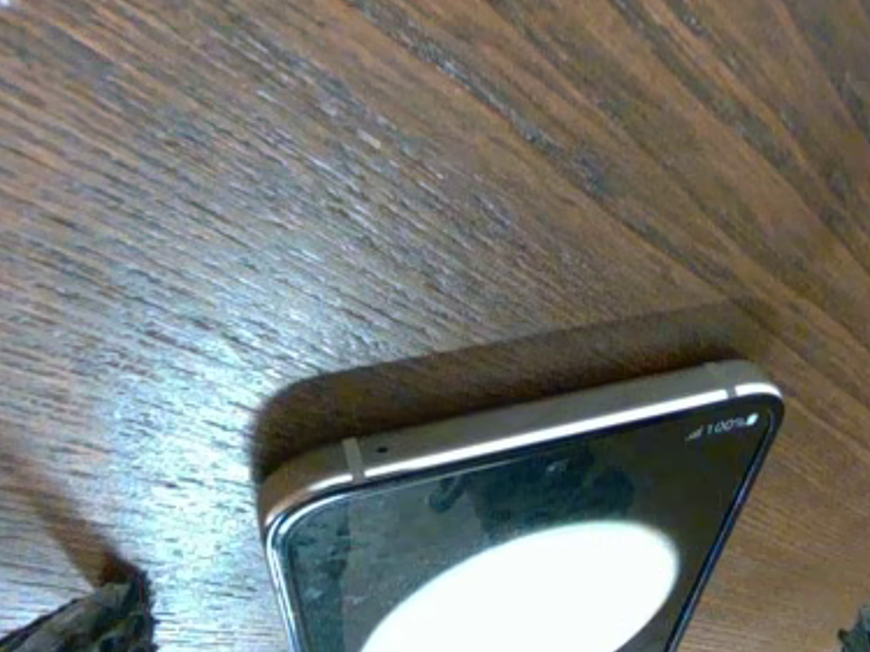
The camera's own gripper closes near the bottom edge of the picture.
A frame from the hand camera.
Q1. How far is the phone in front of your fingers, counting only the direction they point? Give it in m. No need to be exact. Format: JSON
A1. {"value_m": 0.01}

